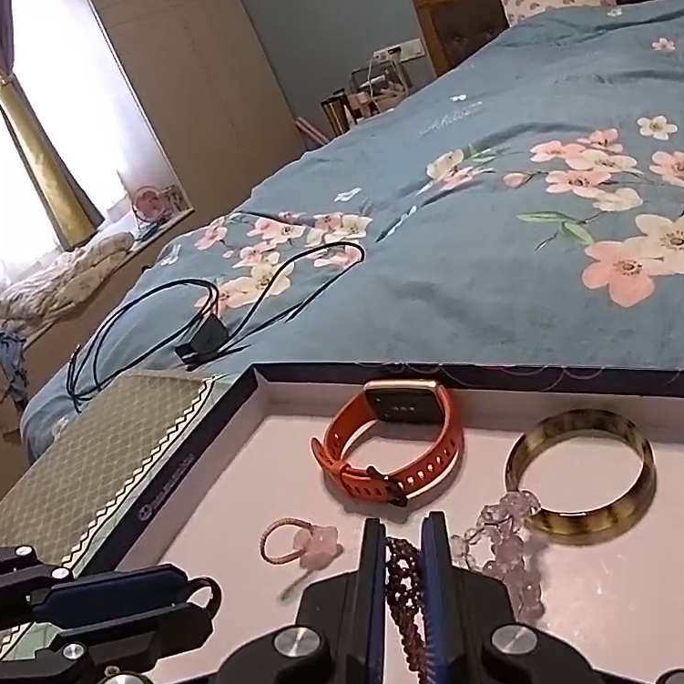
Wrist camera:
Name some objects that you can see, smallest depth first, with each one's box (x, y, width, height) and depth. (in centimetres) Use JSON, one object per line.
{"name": "clear crystal bracelet", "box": [449, 490, 96, 133], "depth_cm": 18.7}
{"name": "brown patterned bangle", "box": [505, 409, 152, 133], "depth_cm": 19.7}
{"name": "pink hair tie", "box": [259, 517, 83, 54], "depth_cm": 23.7}
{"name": "red smartwatch", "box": [311, 380, 152, 126], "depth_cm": 27.8}
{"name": "black cable", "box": [66, 240, 301, 173], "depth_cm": 90.9}

